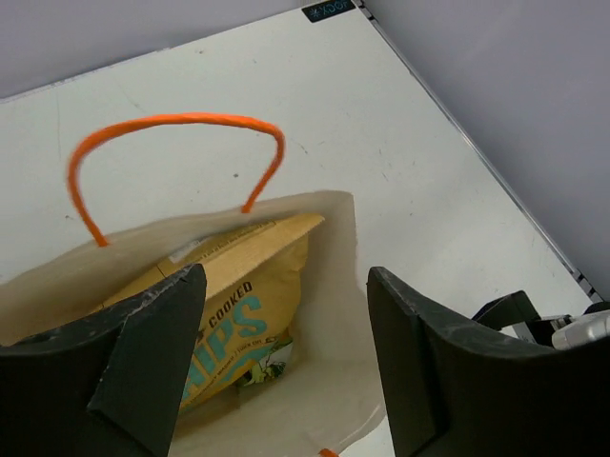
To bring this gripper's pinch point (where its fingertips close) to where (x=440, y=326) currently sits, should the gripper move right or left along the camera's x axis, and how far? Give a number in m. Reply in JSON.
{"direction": "right", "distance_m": 0.038}

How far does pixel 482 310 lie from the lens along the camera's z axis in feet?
1.050

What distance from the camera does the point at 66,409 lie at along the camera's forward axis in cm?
6.4

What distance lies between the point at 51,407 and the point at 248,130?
0.507 metres

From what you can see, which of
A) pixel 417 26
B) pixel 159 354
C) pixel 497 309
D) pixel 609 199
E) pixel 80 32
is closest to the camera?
pixel 159 354

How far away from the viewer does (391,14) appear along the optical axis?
69.7 centimetres

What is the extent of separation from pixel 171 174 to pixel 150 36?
0.202 metres

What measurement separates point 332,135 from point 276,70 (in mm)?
135

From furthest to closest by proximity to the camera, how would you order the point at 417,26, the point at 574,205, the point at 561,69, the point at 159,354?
1. the point at 417,26
2. the point at 574,205
3. the point at 561,69
4. the point at 159,354

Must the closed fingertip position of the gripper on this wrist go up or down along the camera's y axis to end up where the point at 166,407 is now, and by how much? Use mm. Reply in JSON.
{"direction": "down", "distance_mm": 35}

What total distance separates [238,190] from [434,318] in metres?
0.434

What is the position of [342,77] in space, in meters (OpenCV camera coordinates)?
(0.074, -0.256, 0.617)

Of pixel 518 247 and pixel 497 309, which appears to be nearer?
pixel 497 309

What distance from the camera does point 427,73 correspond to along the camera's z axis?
69.9cm

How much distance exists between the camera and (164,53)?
21.12 inches

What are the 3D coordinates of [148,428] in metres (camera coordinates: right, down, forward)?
(-0.039, 0.051, 0.097)

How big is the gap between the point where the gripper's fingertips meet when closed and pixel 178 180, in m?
0.376

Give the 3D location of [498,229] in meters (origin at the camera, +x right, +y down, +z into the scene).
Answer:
(0.330, -0.004, 0.609)

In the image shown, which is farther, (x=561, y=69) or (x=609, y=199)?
(x=609, y=199)

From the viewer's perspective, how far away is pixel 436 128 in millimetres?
642

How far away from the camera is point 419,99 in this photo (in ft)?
2.140

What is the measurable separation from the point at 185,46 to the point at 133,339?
56.7 cm

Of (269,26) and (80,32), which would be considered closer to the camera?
(80,32)

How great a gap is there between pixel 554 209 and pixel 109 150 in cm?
71.0

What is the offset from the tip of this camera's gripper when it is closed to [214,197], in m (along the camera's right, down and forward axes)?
(-0.103, -0.062, 0.341)

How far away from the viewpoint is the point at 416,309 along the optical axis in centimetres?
9.6

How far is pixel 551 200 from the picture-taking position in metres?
0.640
